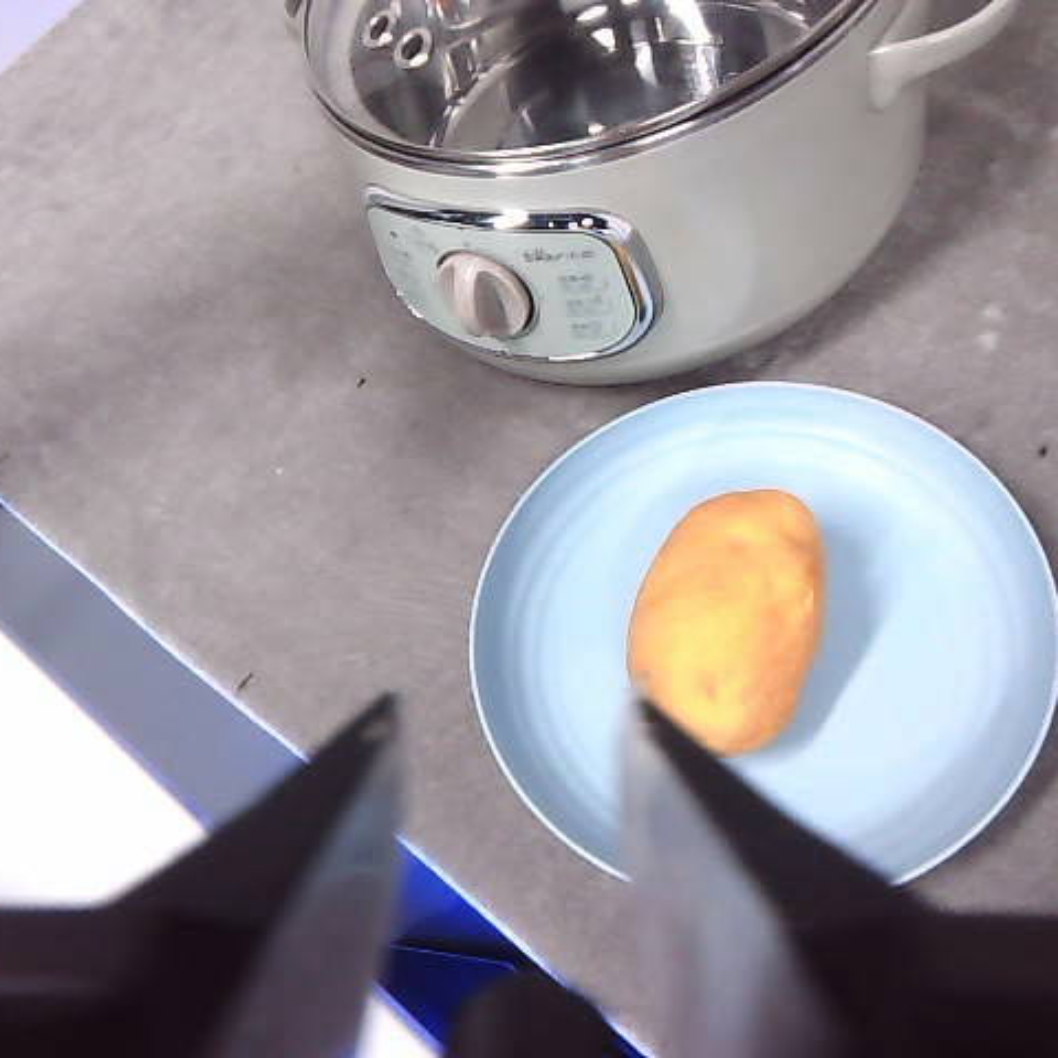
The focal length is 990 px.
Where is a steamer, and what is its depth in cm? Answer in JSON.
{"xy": [761, 245], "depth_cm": 36.3}
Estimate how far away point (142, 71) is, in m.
0.700
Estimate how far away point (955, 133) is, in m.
0.460
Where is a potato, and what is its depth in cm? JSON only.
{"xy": [728, 620], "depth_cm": 31.4}
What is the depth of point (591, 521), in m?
0.404
